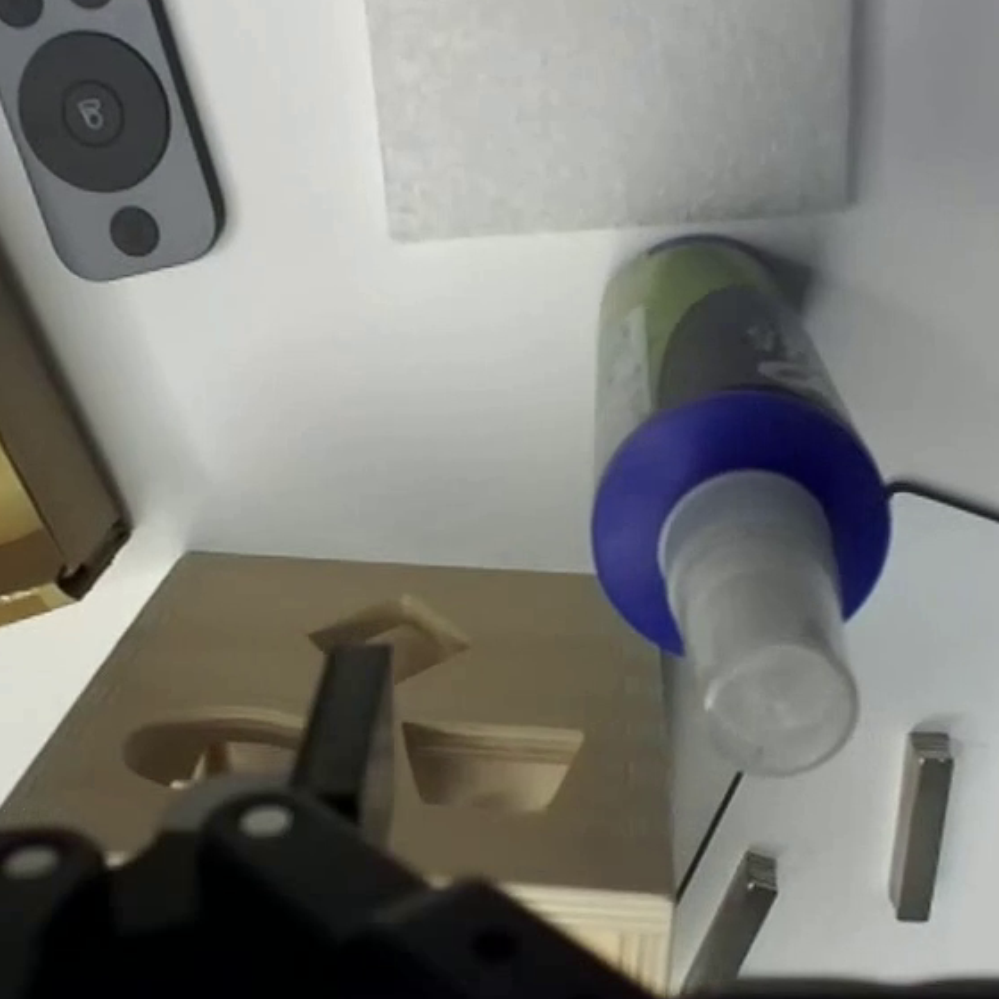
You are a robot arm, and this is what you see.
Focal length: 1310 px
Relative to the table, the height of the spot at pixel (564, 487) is 0.0 cm.
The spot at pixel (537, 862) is 13.2 cm above the table.
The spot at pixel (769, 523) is 16.1 cm above the table.
